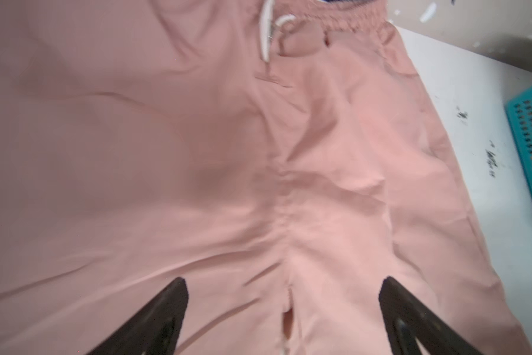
**Question:** For the next grasp on the drawstring, shift left or shift right?
A) right
B) left
**Answer:** B

**Question:** What's the forward offset of the drawstring from the fingertips along the tool axis?
A) 81 centimetres
B) 44 centimetres
C) 24 centimetres
**Answer:** C

